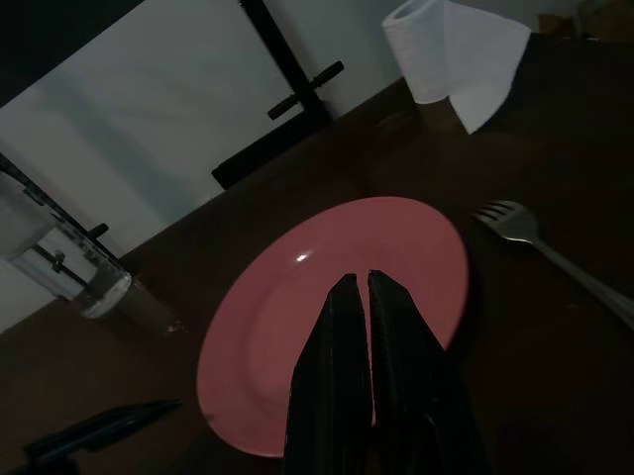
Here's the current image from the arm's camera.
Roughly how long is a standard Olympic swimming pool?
An Olympic swimming pool is 50 metres long.
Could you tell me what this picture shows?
A dimly lit dark tabletop holds a pinkish-red plate, a metal fork, a roll of white paper towel and a clear container, with dark gripper fingers reaching in from below.
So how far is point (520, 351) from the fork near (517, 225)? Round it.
9 cm
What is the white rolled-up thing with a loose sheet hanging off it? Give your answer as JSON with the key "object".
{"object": "paper towel roll"}
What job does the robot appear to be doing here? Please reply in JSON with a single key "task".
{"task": "arranging or picking up tableware on a table"}
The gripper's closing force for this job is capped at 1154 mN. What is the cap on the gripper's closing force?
The closing force is capped at 1154 mN.
